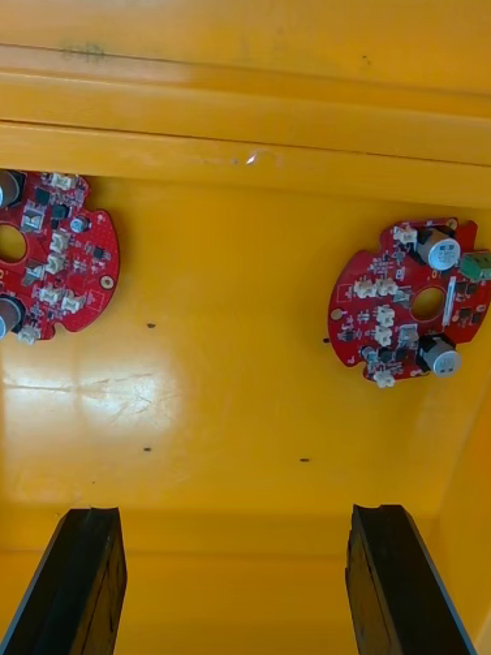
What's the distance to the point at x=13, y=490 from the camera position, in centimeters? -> 32.4 centimeters
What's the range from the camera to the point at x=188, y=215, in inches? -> 9.4 inches
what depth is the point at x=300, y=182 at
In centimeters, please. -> 17.1 centimeters
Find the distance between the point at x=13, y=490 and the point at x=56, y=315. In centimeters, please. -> 14.3 centimeters
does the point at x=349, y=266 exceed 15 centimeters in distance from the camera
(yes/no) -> Yes
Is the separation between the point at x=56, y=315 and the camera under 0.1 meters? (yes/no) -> No
